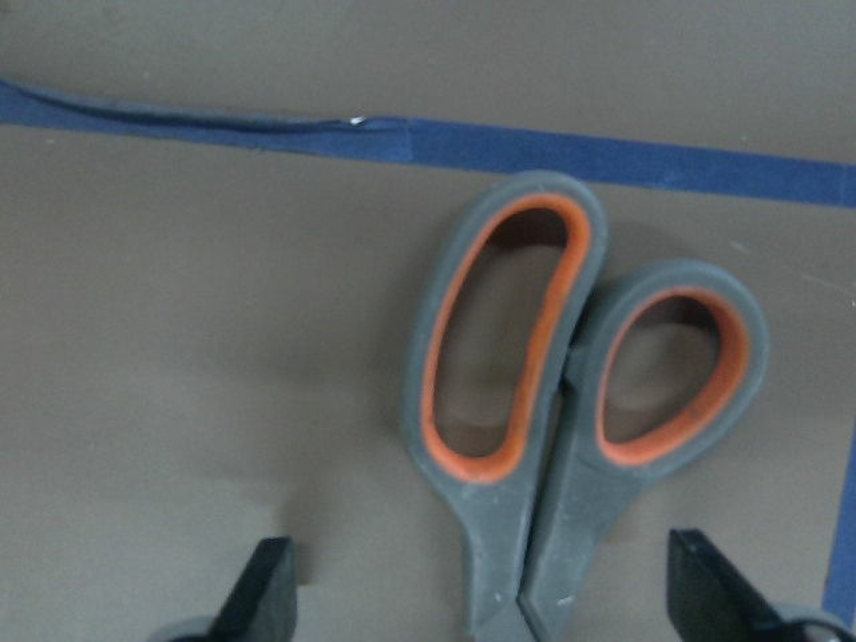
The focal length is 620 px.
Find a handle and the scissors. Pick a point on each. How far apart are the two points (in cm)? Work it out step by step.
Handle: at (488, 491), depth ≈ 13.7 cm
Scissors: at (537, 502), depth ≈ 14.5 cm
Gap in the image plane ≈ 1.3 cm
Depth gap = 14.5 - 13.7 = 0.8 cm
Distance = √(gap in the image plane² + depth gap²) = √(1.3² + 0.8²) = 1.5 cm
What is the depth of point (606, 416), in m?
0.149
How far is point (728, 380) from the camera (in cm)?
14.1
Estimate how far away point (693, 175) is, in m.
0.143
